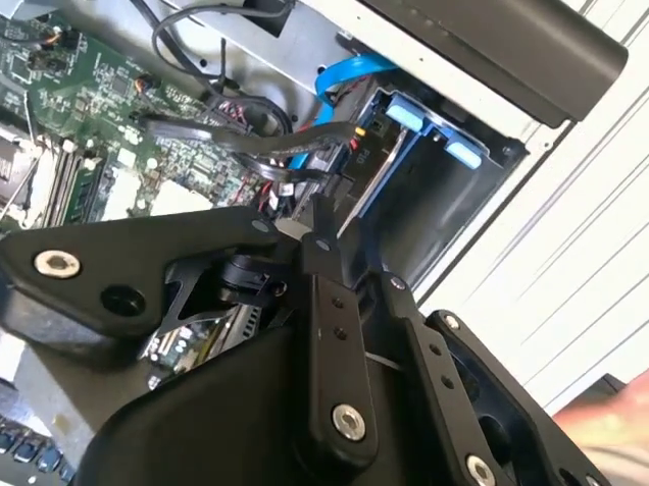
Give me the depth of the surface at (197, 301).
roughly 4.0in
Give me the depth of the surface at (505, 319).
roughly 15.4in
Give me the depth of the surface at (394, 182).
roughly 13.2in
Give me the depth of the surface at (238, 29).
roughly 8.7in
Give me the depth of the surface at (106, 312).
roughly 2.6in
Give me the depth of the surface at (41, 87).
roughly 12.8in
